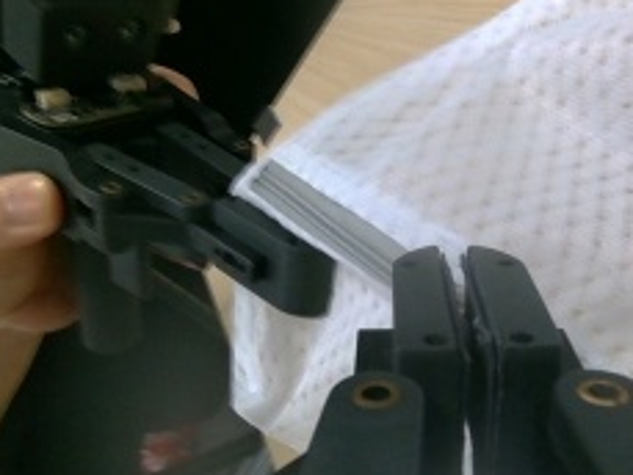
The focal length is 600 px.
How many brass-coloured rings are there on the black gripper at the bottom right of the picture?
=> Two brass-coloured rings
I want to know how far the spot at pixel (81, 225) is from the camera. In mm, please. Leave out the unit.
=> 178
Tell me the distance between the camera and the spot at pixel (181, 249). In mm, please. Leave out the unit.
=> 174
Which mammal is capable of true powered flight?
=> Bats are the only mammals capable of true powered flight.
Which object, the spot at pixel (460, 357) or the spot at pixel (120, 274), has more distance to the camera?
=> spot at pixel (120, 274)
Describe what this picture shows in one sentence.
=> Two black grippers, one of them held by a person's hand, are at a white mesh fabric item with a grey zipper, above a light wooden surface.
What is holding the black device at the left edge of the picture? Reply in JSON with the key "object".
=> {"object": "a person's hand"}
